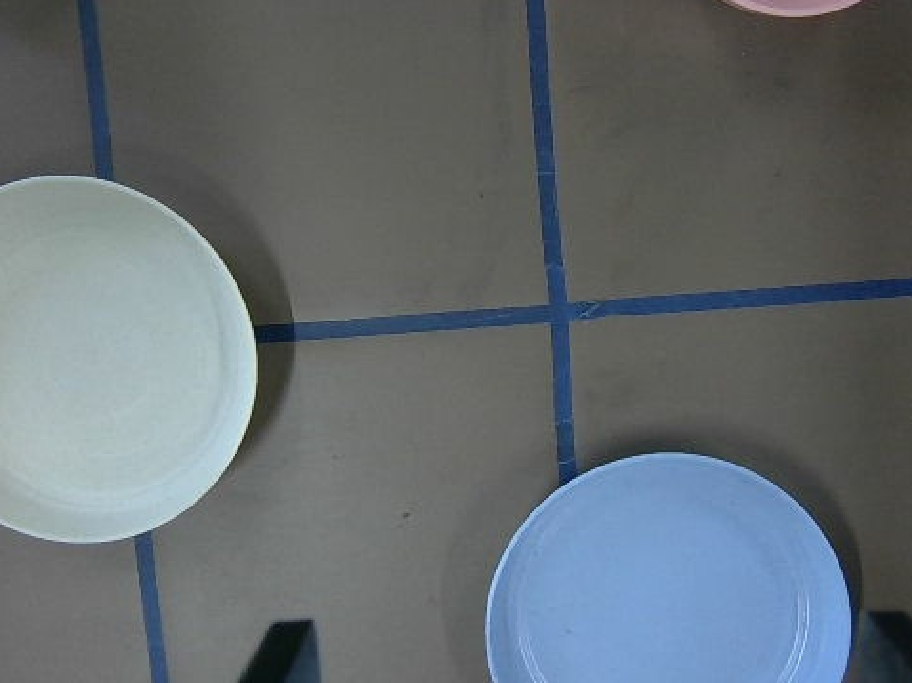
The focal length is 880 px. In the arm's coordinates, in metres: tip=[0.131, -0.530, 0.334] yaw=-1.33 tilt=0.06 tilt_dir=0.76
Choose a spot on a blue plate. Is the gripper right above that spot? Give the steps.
Blue plate: pixel (670, 611)
Spot straight below the gripper: (560, 396)
Gap right in the image ≈ 0.061 m
Gap up in the image ≈ -0.126 m
Image right, in the arm's axes = (cos(yaw), sin(yaw)) = (cos(-1.33), sin(-1.33)) = (0.238, -0.971)
Image up, in the arm's axes = (-sin(yaw), cos(yaw)) = (0.971, 0.238)
Move = gap right · image right + gap up · image up = 0.061 · (0.238, -0.971) + (-0.126) · (0.971, 0.238) = (-0.108, -0.089) m
Goal = tip + move = (0.131, -0.530) + (-0.108, -0.089) = (0.023, -0.619) m
Distance to move = √((-0.108)² + (-0.089)²) = 0.140 m
Lined up (within 0.02 m)? 0.140 ≥ 0.02, so no
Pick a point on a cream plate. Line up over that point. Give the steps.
Cream plate: pixel (77, 355)
Spot straight below the gripper: (560, 396)
Gap right in the image ≈ -0.273 m
Gap up in the image ≈ 0.028 m
Image right, in the arm's axes = (cos(yaw), sin(yaw)) = (cos(-1.33), sin(-1.33)) = (0.238, -0.971)
Image up, in the arm's axes = (-sin(yaw), cos(yaw)) = (0.971, 0.238)
Move = gap right · image right + gap up · image up = -0.273 · (0.238, -0.971) + 0.028 · (0.971, 0.238) = (-0.038, 0.272) m
Goal = tip + move = (0.131, -0.530) + (-0.038, 0.272) = (0.093, -0.258) m
Distance to move = √((-0.038)² + 0.272²) = 0.275 m
Lined up before moving (within 0.02 m)? 0.275 ≥ 0.02, so no
